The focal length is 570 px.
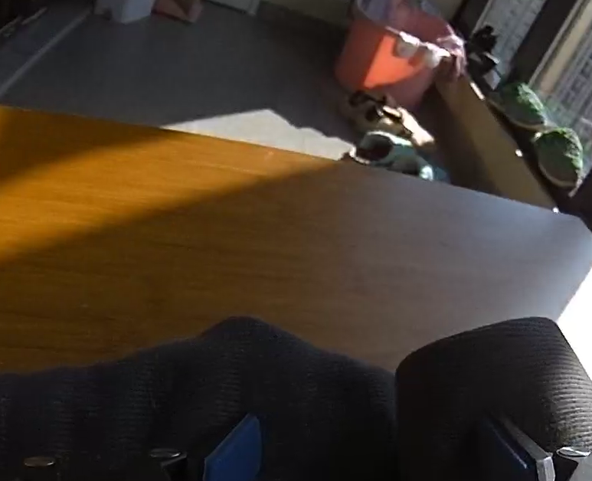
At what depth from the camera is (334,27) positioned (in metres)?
2.426

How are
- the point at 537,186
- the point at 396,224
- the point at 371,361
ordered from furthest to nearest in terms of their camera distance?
the point at 537,186 → the point at 396,224 → the point at 371,361

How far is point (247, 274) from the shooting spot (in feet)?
0.790

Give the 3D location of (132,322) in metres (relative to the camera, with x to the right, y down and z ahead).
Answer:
(-0.059, 0.028, 0.200)

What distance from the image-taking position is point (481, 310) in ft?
0.919

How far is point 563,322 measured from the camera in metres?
0.300

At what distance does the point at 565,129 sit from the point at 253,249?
1427 millimetres

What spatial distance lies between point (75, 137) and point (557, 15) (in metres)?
1.850

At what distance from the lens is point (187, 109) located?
152.9 centimetres

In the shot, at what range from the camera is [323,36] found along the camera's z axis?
2392 millimetres

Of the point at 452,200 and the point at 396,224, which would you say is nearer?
the point at 396,224

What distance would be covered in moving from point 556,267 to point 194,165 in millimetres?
236

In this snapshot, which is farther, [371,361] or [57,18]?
[57,18]

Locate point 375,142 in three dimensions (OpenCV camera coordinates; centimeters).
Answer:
(22.2, -28.0, 159.9)

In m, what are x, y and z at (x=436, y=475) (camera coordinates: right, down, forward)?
(0.035, 0.059, 0.133)

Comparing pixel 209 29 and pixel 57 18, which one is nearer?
pixel 57 18

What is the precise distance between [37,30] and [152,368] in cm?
173.2

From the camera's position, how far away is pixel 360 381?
165mm

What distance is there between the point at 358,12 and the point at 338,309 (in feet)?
6.316

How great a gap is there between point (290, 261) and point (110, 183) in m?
0.091

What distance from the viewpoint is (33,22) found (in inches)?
61.59

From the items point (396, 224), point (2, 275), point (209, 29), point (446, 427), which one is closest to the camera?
point (446, 427)

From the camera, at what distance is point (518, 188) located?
1.508m
